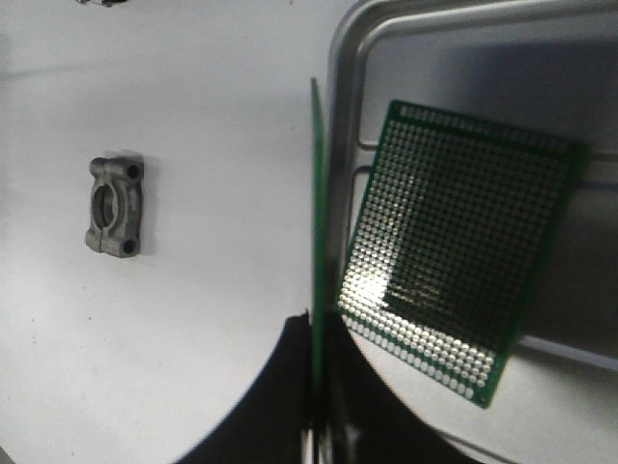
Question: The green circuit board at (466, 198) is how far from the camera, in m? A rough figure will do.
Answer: 0.14 metres

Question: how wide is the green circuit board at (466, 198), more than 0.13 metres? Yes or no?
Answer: no

